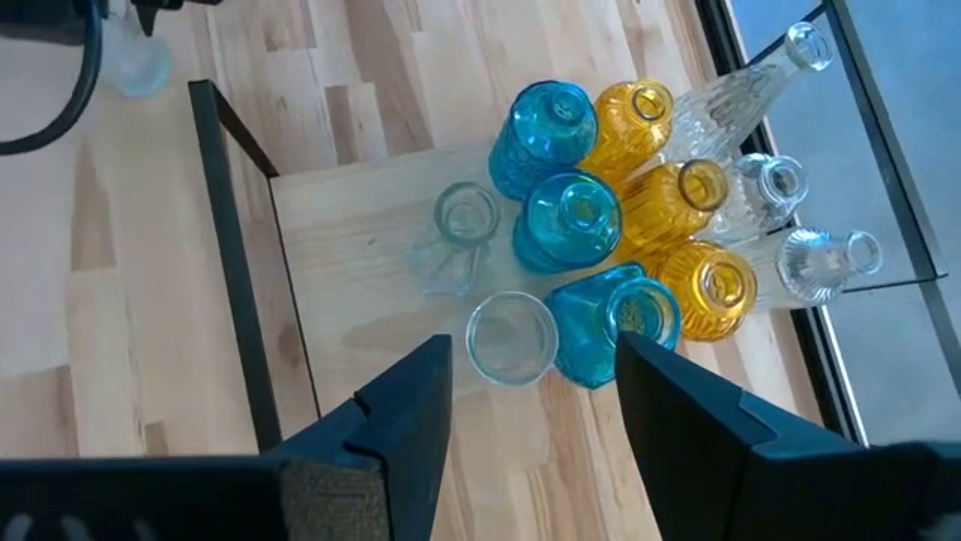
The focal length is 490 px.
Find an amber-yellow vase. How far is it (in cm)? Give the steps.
Position in the image: (701, 271)
Endpoints: (686, 242), (732, 332)
Size in the image = √((732 - 686)² + (332 - 242)²) = 101 px
True size ≈ 6.7 cm
Distance from the camera = focal length × true size / size in the image = 490 × 6.7 / 101 = 32.5 cm
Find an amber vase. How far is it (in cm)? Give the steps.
Position in the image: (671, 200)
Endpoints: (643, 176), (688, 238)
Size in the image = √((688 - 643)² + (238 - 176)²) = 77 px
True size ≈ 5.3 cm
Distance from the camera = focal length × true size / size in the image = 490 × 5.3 / 77 = 33.7 cm
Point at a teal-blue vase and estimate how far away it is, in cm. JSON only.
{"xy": [616, 301], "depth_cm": 27.2}
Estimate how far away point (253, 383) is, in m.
0.222
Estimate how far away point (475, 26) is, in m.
0.479
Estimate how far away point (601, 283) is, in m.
0.292
